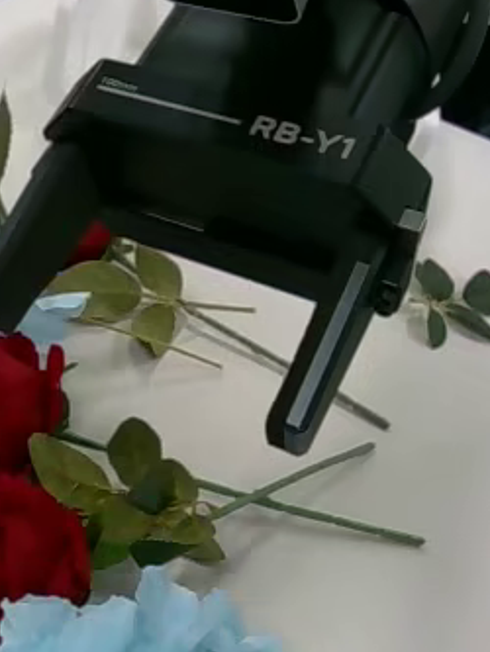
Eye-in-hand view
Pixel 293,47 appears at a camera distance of 0.232 meters.
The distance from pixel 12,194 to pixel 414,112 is 0.476 meters.
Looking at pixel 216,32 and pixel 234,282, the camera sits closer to pixel 216,32.
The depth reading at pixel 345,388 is 0.601 meters.
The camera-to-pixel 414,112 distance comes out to 0.256 meters.
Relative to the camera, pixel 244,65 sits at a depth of 0.231 meters.
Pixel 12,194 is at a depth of 0.655 meters.
